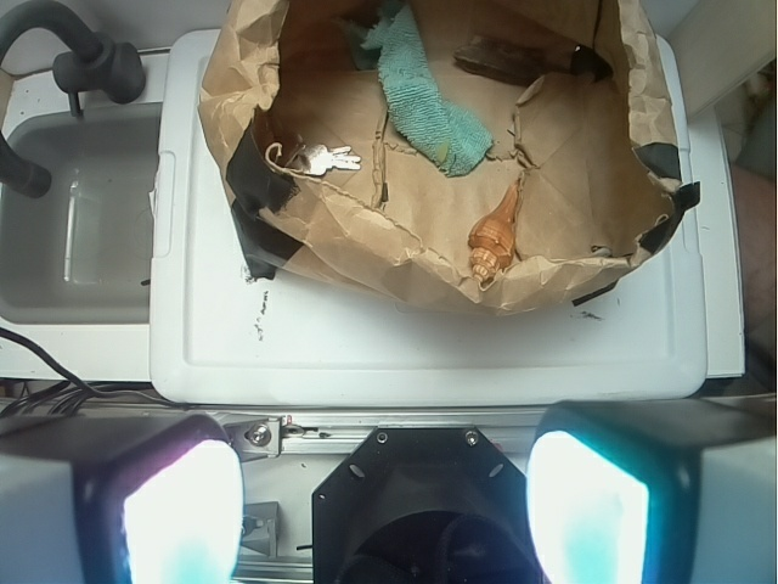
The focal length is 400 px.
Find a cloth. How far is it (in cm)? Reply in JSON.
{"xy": [426, 97], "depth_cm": 28.0}
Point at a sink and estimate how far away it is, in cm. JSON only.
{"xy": [73, 292], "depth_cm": 31.0}
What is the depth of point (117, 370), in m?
0.302
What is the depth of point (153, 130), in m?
0.319
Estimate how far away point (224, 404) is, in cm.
29.4
